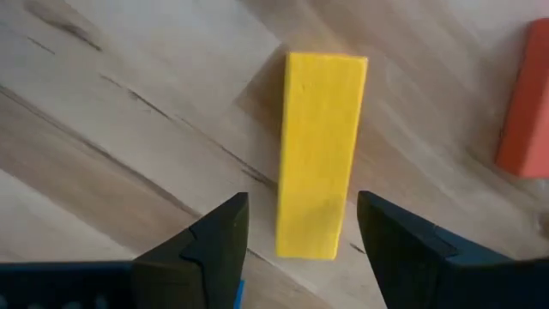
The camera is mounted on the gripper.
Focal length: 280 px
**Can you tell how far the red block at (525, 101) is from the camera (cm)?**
11.1 centimeters

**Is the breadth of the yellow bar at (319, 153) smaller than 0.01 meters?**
no

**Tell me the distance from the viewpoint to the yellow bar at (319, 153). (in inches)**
4.3 inches

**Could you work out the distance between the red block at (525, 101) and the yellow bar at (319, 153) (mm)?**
87 millimeters

